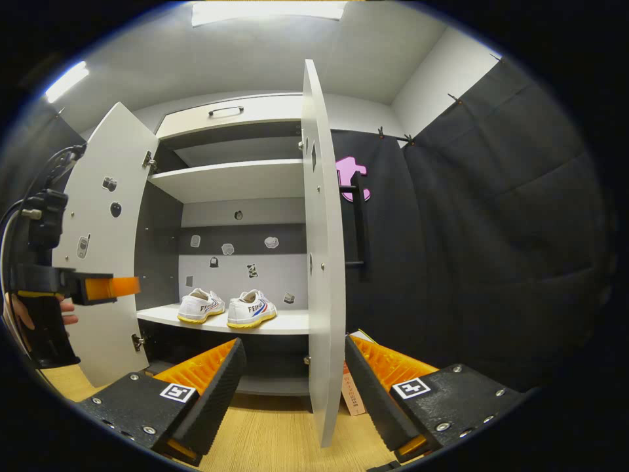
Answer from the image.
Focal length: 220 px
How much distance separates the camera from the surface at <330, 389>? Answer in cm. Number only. 16.6
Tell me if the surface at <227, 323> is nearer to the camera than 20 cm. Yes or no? no
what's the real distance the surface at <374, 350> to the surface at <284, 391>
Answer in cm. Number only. 42.7
